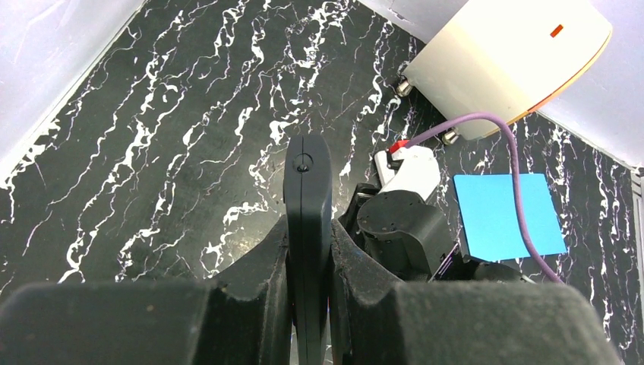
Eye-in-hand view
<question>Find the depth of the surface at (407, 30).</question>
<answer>68.2 centimetres</answer>
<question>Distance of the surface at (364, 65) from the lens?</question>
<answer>60.6 centimetres</answer>
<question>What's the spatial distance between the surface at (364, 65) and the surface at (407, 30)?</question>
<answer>16.3 centimetres</answer>
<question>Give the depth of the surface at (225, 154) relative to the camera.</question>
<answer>46.7 centimetres</answer>
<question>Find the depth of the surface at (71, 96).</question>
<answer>41.7 centimetres</answer>
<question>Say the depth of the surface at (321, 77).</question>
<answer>56.4 centimetres</answer>
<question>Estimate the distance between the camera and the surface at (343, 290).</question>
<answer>8.1 centimetres</answer>
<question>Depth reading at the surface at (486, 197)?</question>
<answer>61.5 centimetres</answer>
